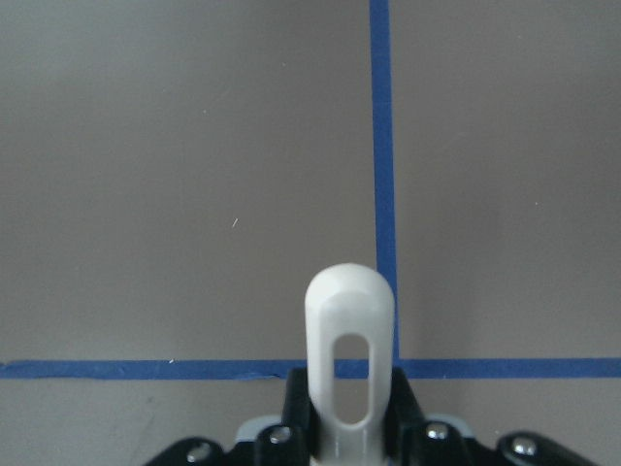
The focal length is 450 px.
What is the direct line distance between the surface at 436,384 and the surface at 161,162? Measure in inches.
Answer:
7.0 inches
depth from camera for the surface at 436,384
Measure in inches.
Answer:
8.8 inches
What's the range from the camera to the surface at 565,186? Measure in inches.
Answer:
8.8 inches
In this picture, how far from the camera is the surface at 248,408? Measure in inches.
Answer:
8.9 inches
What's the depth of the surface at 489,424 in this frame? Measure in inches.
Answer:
8.7 inches
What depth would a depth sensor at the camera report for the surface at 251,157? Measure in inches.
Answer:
9.1 inches
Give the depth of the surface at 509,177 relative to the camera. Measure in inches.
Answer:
8.9 inches
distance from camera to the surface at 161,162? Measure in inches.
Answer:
9.1 inches
